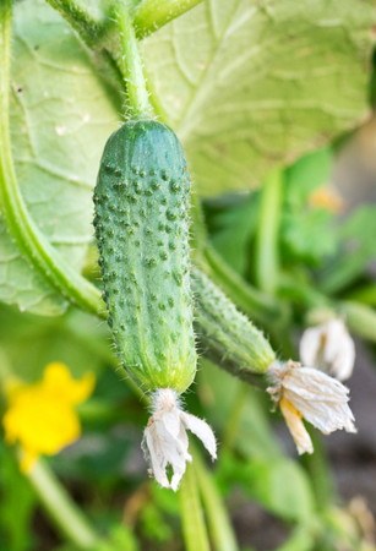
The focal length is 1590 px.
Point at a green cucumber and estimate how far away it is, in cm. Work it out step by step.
Position in the image: (146, 254)
Endpoints: (136, 121), (156, 388)
Apparent size = √((156 - 136)² + (388 - 121)²) = 268 px
Real size ≈ 8.9 cm
Distance from the camera = focal length · real size / apparent size = 1590 · 8.9 / 268 = 52.8 cm
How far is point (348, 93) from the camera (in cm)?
72.5
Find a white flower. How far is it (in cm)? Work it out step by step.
Position in the image: (173, 437)
Endpoints: (173, 391), (173, 489)
Apparent size = 489 - 391 = 98 px
Real size ≈ 3.1 cm
Distance from the camera = focal length · real size / apparent size = 1590 · 3.1 / 98 = 50.3 cm
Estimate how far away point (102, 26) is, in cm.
55.9
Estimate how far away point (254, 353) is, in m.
0.568
